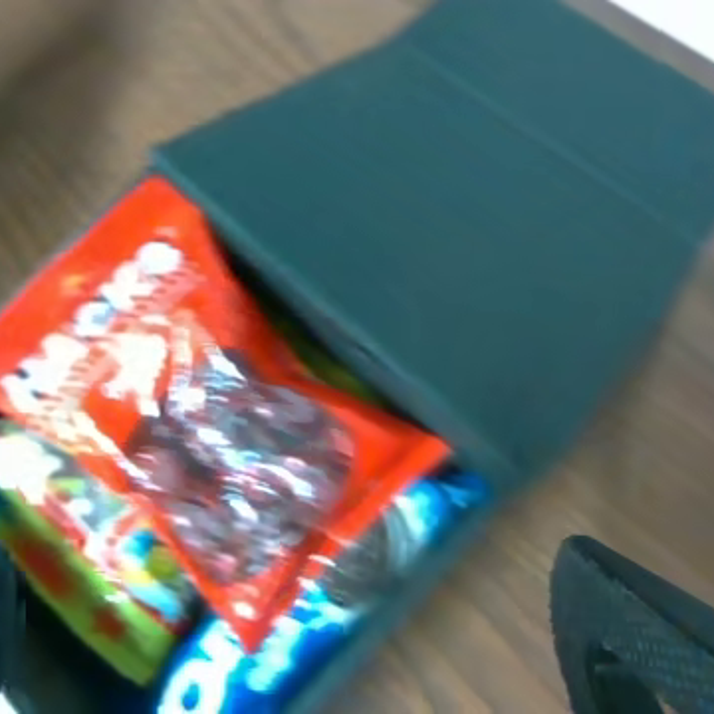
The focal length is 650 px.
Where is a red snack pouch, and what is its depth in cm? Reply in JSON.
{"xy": [131, 357], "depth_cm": 25.0}
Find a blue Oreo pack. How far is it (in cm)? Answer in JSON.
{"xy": [225, 681], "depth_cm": 25.2}
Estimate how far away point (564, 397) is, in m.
0.244
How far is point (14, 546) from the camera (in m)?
0.289
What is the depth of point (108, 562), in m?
0.285
